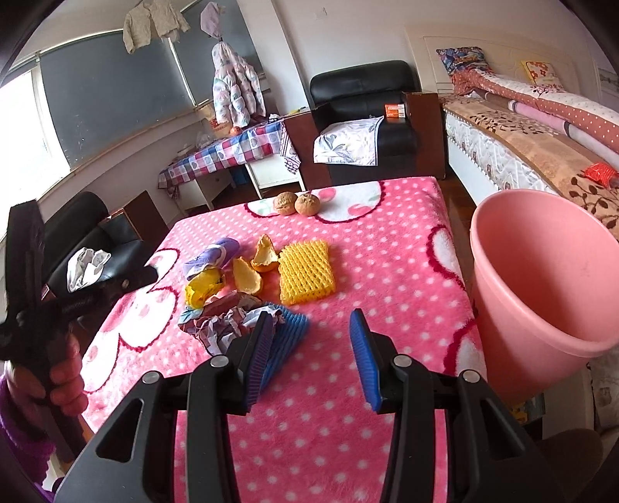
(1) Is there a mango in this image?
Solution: no
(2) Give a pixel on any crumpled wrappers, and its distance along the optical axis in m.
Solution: (221, 323), 0.16 meters
